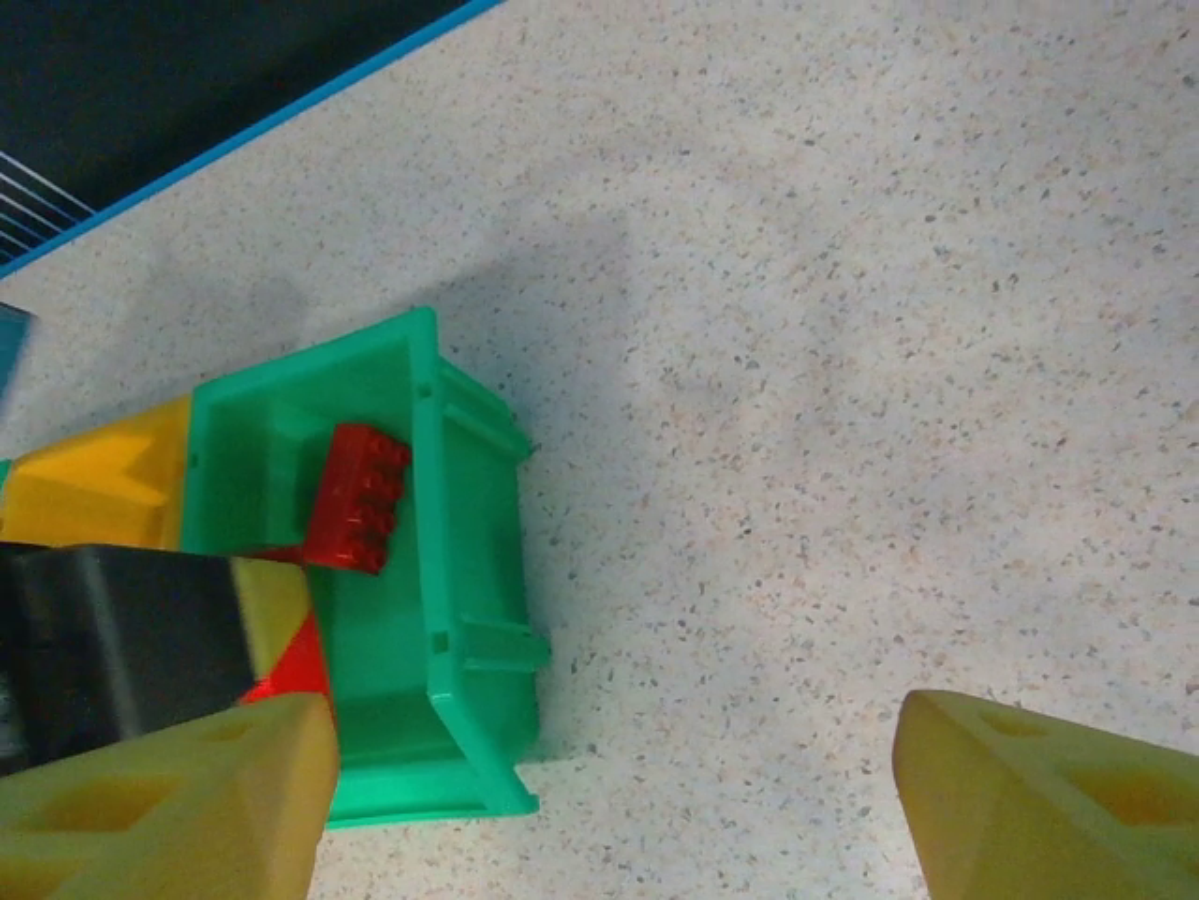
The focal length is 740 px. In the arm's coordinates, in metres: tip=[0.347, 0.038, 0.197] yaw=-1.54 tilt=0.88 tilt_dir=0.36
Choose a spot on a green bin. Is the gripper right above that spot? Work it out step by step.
Green bin: pixel (435, 651)
Spot straight below the gripper: (809, 729)
Offset right in the picture: about -0.102 m
Offset up in the picture: about 0.024 m
Picture right, in the arm's axes = (cos(yaw), sin(yaw)) = (cos(-1.54), sin(-1.54)) = (0.031, -1.000)
Picture up, in the arm's axes = (-sin(yaw), cos(yaw)) = (1.000, 0.031)
Move = offset right * picture right + offset up * picture up = -0.102 * (0.031, -1.000) + 0.024 * (1.000, 0.031) = (0.021, 0.103) m
New position = tip + move = (0.347, 0.038) + (0.021, 0.103) = (0.368, 0.141) m
Distance to move = sqrt(0.021^2 + 0.103^2) = 0.105 m
Lined up (within 0.02 m)? 0.105 >= 0.02, so no
